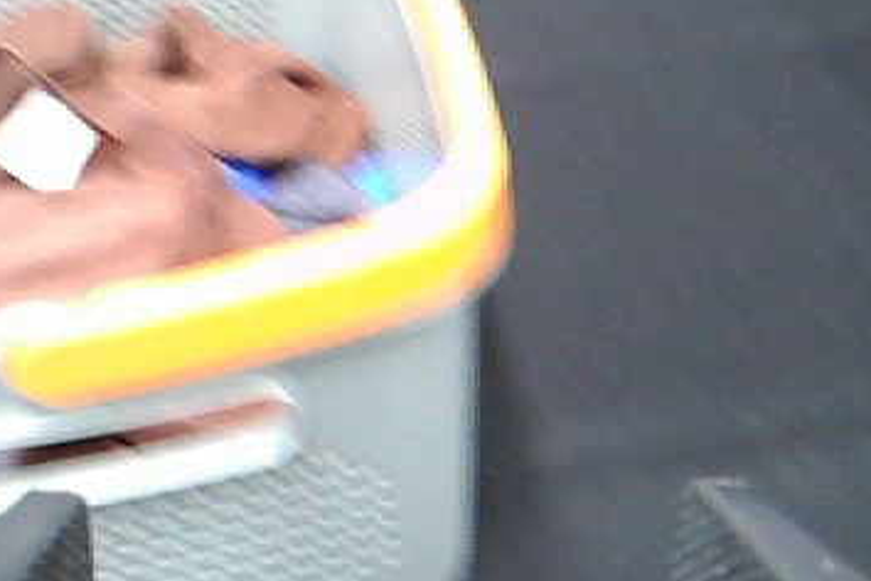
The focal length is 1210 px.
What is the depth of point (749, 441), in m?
0.504
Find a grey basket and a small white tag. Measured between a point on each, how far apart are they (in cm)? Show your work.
Grey basket: pixel (301, 540), depth ≈ 38.7 cm
Small white tag: pixel (45, 146), depth ≈ 47.9 cm
Difference across the image ≈ 17.1 cm
Depth difference = 47.9 - 38.7 = 9.2 cm
Total distance = √(difference across the image² + depth difference²) = √(17.1² + 9.2²) = 19.4 cm
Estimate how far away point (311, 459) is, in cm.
36.0
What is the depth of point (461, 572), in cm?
45.6
